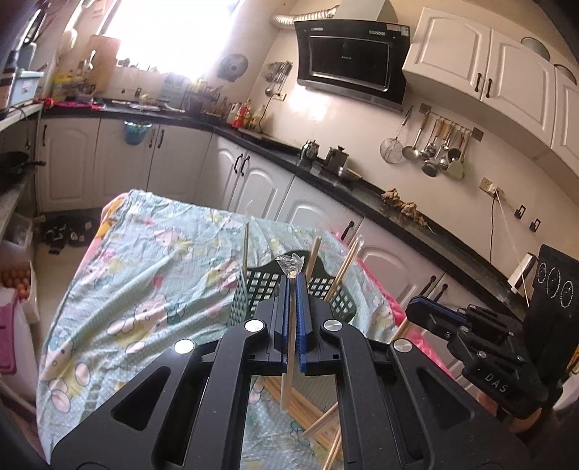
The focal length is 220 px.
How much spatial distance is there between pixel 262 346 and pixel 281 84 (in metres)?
2.138

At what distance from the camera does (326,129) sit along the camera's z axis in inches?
59.12

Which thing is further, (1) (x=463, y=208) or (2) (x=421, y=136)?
(2) (x=421, y=136)

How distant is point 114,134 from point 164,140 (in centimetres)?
35.6

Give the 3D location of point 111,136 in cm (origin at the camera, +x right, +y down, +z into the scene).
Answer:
(-103.7, -54.9, 90.2)

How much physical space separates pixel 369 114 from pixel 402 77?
37.5 centimetres

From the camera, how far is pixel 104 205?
1.094 metres

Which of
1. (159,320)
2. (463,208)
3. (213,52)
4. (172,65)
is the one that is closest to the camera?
(159,320)

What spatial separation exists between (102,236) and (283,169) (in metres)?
0.871

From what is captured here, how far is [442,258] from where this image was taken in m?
0.642

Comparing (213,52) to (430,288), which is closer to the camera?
(430,288)

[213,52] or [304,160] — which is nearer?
[304,160]

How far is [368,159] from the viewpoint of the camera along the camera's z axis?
133.4cm

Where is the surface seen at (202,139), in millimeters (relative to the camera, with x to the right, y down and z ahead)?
(-615, -643, 1407)

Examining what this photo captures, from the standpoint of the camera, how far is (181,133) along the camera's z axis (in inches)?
49.72

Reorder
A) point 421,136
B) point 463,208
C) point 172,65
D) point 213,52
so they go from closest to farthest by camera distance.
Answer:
1. point 463,208
2. point 421,136
3. point 172,65
4. point 213,52

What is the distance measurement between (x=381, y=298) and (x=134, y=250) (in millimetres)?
632

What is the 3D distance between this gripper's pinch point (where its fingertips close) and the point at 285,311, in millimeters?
39

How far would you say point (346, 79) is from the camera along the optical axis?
123.4 cm

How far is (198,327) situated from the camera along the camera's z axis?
1.015 feet

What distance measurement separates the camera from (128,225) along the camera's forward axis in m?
0.433

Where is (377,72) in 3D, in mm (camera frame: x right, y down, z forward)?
(546, -974, 1042)

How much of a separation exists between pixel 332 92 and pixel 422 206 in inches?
40.20

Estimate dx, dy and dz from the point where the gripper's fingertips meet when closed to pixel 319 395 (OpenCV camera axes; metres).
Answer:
(0.047, 0.221, 0.144)

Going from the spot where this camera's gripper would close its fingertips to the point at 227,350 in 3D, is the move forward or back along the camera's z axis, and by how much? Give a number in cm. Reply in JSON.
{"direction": "back", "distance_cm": 6.6}

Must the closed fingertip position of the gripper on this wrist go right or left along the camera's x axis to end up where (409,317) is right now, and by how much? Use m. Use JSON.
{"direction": "right", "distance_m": 0.092}

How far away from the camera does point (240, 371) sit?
0.056m
